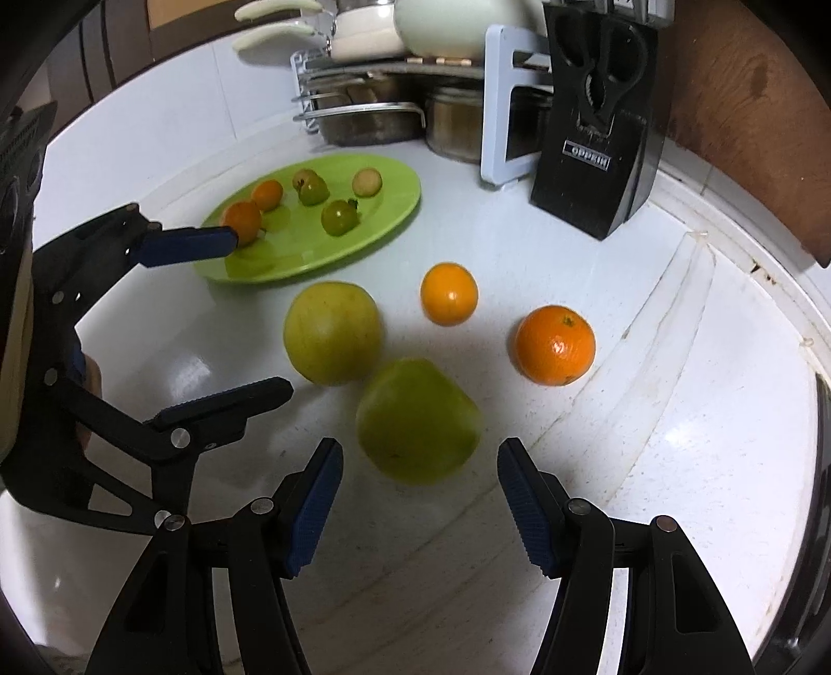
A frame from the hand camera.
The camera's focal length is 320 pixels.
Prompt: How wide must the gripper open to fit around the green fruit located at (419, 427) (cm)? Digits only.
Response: 4.5

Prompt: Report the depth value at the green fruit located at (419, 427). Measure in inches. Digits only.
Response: 4.2

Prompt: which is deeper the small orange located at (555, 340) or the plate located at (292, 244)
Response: plate

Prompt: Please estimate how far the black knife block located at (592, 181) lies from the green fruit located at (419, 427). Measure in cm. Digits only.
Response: 23.9

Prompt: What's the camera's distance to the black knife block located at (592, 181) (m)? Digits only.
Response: 0.204

